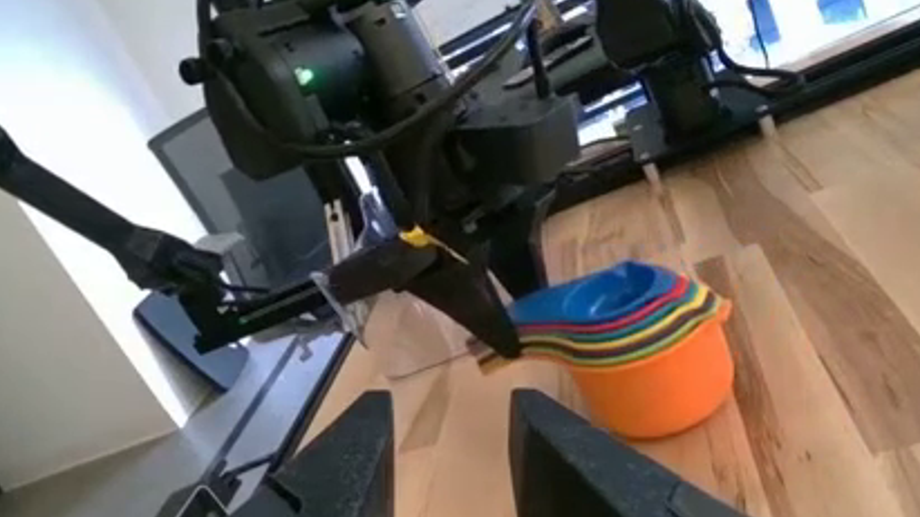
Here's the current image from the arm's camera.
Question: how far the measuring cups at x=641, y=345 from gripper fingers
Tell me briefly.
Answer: Close to 258 millimetres.

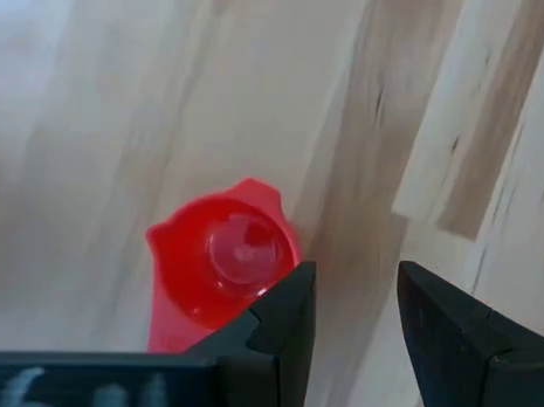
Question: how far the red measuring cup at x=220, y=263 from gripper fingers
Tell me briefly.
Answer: Close to 95 millimetres.

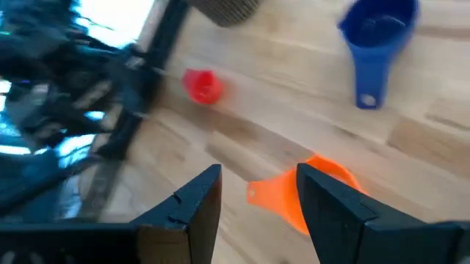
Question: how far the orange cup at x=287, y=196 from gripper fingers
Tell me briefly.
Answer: Close to 184 millimetres.

